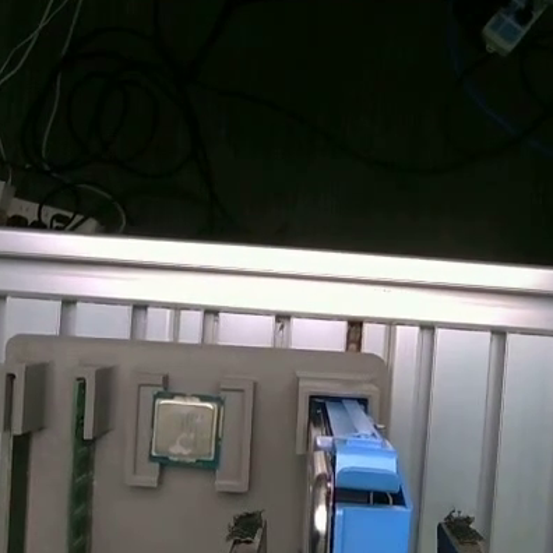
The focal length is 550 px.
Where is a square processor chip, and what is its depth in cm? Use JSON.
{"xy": [185, 432], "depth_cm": 28.3}
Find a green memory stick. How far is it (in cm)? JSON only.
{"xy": [78, 483], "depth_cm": 27.6}
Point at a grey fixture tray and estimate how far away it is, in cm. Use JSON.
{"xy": [266, 394], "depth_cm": 29.5}
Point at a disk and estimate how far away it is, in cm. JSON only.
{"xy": [359, 492], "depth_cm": 15.2}
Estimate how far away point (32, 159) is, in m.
1.136
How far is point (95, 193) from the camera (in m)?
1.133
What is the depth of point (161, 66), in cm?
112.9
